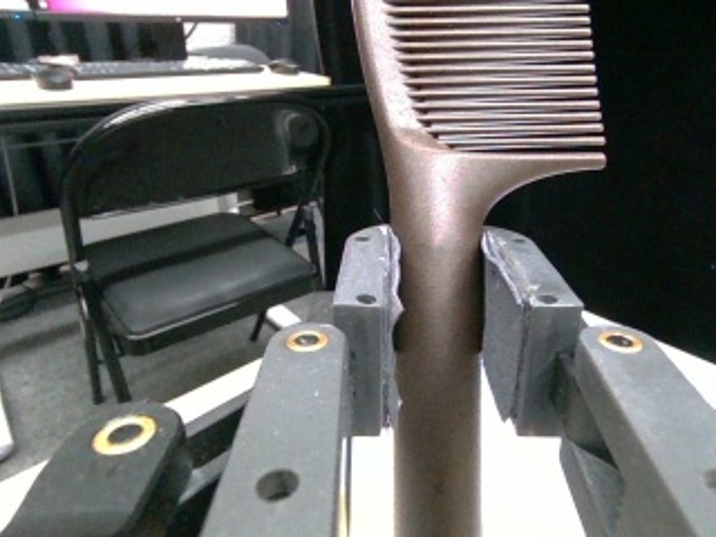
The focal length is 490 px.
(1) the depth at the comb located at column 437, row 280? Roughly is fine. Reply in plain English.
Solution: In camera coordinates, the comb located at column 437, row 280 has a depth of 100 mm.
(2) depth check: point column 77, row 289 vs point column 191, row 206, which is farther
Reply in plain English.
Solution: Comparing point column 77, row 289 with point column 191, row 206, the object at greater depth is point column 191, row 206.
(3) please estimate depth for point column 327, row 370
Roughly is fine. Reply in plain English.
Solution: The estimated depth of point column 327, row 370 from the camera is 68 mm.
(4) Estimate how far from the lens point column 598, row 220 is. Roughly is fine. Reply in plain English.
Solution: The photo places point column 598, row 220 at a depth of 1014 mm.
